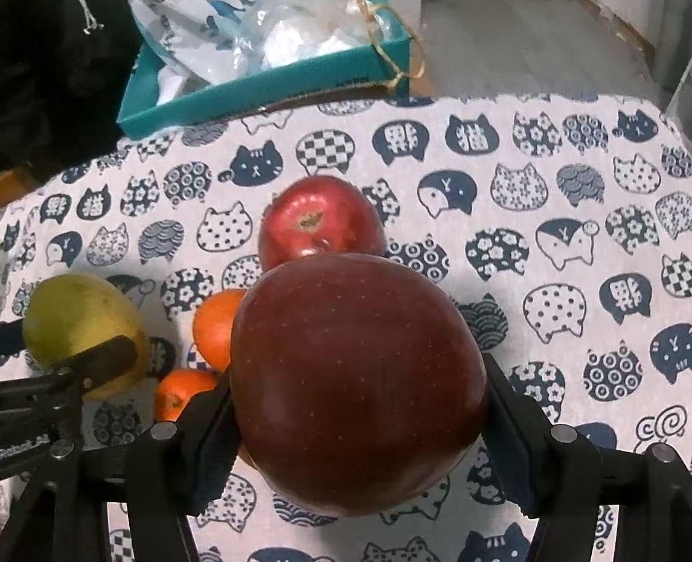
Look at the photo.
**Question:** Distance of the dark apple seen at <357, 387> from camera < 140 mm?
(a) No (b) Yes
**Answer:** b

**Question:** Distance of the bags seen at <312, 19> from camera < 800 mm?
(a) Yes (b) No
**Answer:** a

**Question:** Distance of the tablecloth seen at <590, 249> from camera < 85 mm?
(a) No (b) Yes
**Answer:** a

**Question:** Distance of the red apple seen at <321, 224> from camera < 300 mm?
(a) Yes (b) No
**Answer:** a

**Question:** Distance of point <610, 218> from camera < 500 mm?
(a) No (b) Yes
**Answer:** b

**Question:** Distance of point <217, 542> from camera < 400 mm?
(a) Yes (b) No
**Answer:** a

